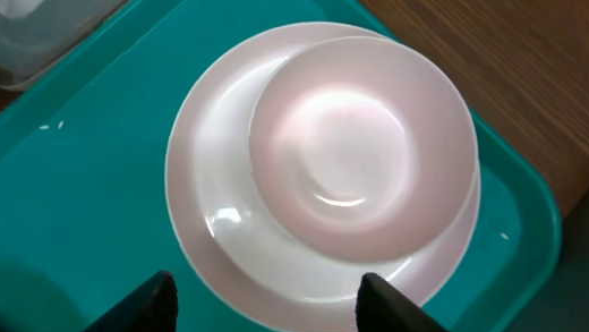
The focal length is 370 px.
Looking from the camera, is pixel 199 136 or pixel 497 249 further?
pixel 497 249

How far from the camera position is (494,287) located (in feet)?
0.789

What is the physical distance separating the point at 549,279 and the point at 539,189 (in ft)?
0.177

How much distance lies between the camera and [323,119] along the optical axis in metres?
0.234

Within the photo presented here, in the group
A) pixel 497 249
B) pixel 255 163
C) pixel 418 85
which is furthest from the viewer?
pixel 497 249

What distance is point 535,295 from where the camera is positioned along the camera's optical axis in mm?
232

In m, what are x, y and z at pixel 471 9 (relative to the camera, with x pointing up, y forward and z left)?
(0.112, 0.268, -0.126)

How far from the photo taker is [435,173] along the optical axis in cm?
21.8

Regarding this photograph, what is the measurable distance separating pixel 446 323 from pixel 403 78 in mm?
154

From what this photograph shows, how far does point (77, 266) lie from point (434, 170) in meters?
0.225

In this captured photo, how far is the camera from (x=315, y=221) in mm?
226

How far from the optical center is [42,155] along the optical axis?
0.226m

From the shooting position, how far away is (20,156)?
0.225 m

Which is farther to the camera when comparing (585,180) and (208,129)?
(585,180)

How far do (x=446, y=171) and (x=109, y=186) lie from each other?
0.205 metres

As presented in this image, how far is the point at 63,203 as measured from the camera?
0.224 metres

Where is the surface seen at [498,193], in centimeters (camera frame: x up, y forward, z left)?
(-1.8, 25.1, -13.3)

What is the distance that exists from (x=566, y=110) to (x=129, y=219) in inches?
11.95

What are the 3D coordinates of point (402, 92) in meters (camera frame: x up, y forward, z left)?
(0.044, 0.221, -0.063)

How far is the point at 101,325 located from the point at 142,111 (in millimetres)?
196

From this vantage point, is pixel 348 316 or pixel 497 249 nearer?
pixel 348 316

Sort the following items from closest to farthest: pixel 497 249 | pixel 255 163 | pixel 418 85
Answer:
pixel 255 163, pixel 418 85, pixel 497 249

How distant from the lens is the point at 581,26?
0.898 feet
